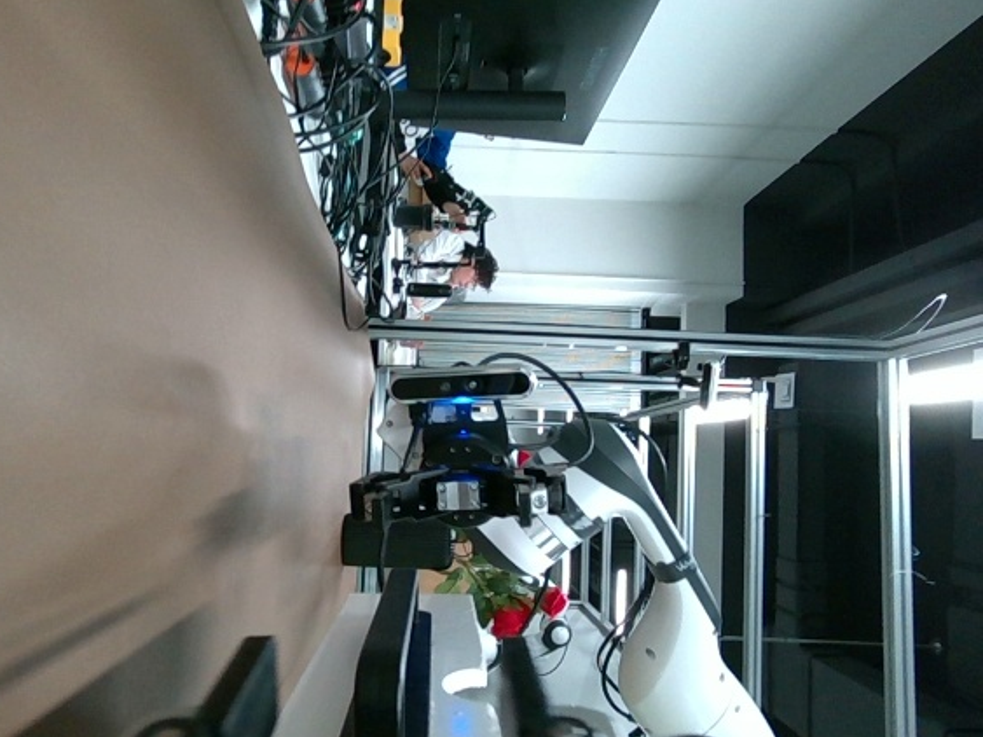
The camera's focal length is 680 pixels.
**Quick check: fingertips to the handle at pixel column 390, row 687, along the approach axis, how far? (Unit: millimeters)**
The handle at pixel column 390, row 687: 23 mm.

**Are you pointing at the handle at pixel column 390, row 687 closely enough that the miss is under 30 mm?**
Yes

